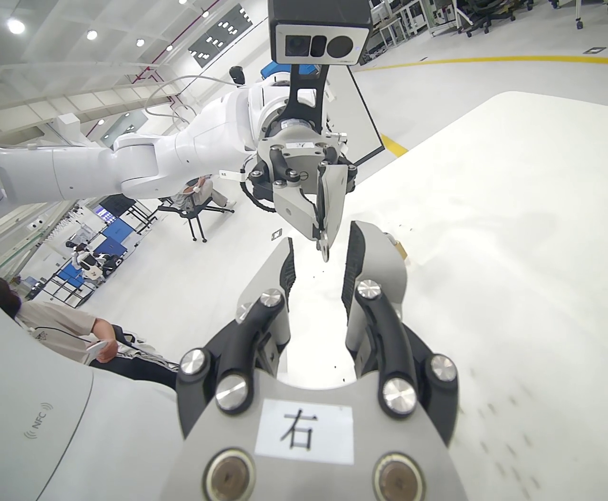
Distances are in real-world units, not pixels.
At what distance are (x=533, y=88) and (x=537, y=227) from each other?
2250 millimetres

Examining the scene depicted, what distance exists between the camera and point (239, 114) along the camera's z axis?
30.5 cm

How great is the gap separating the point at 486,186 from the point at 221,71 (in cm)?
661.4

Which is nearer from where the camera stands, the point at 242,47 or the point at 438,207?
the point at 438,207

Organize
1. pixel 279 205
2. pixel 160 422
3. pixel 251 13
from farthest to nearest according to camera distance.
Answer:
pixel 251 13 → pixel 160 422 → pixel 279 205

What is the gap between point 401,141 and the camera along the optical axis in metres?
2.178

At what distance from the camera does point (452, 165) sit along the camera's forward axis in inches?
15.59

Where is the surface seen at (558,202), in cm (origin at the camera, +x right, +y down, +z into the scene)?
(28.5, -4.1, 24.6)

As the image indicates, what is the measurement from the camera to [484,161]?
0.357 meters

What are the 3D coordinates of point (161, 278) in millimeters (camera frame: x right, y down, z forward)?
(-2314, 629, 3471)

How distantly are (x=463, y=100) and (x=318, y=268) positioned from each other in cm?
251.7

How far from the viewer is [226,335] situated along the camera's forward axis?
0.081 m

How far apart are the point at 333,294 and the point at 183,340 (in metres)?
2.204

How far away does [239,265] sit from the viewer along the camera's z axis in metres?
2.390

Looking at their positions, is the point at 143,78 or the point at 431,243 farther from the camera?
the point at 143,78

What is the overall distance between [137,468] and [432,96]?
3.327 metres

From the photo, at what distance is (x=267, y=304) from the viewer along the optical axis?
87 mm

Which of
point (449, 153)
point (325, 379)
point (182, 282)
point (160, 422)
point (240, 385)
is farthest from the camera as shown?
point (182, 282)

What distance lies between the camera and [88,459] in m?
0.224

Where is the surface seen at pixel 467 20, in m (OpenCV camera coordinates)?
(2.366, -3.280, 3.157)

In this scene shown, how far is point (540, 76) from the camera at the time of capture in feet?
5.327

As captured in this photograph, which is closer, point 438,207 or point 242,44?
point 438,207

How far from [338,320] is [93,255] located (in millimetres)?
6226
